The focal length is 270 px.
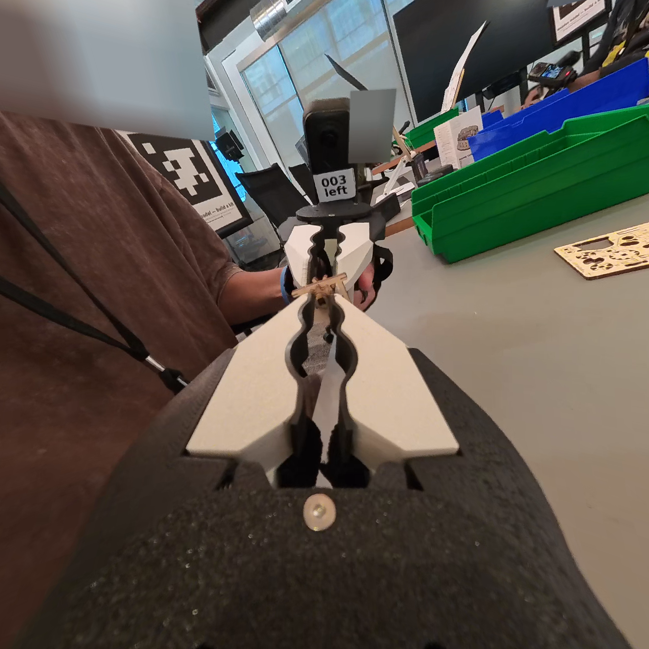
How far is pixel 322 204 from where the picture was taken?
0.277 m

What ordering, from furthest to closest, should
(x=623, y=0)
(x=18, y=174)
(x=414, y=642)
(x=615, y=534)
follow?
(x=623, y=0) → (x=18, y=174) → (x=615, y=534) → (x=414, y=642)

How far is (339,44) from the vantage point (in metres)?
3.908

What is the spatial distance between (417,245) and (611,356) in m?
0.434

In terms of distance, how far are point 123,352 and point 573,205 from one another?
57.8 centimetres

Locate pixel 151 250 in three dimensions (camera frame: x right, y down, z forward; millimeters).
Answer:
(-189, -81, 297)

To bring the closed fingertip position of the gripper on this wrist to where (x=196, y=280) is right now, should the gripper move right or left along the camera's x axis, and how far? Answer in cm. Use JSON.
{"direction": "left", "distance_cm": 15.7}

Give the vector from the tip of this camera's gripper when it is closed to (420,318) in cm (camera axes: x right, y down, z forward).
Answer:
(12.8, 0.8, 20.8)

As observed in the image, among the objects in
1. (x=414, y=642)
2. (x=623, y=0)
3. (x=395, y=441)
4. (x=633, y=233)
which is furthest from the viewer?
(x=623, y=0)

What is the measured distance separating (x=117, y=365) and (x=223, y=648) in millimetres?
245

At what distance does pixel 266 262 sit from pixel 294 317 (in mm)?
4808

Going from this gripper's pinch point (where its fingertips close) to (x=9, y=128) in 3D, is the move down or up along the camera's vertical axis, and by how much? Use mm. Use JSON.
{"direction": "up", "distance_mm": 130}

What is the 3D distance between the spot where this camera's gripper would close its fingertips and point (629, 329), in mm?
259

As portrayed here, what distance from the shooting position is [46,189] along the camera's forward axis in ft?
0.703

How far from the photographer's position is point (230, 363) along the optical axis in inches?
3.50

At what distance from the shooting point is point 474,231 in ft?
1.361

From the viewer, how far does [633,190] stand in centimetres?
36.7

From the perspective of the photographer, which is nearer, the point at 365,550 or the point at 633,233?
the point at 365,550

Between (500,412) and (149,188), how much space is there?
1.377ft

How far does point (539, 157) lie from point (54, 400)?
76.5 centimetres

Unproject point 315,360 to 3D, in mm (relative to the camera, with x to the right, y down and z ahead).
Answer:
(-18, 71, 535)

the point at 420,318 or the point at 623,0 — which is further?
the point at 623,0

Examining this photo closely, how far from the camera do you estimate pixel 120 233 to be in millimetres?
264

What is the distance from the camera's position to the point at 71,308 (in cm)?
20.6

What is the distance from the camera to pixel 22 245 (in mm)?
191

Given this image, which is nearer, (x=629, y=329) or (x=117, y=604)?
(x=117, y=604)

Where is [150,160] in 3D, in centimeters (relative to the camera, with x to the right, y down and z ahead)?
(-35.4, -33.5, 55.4)
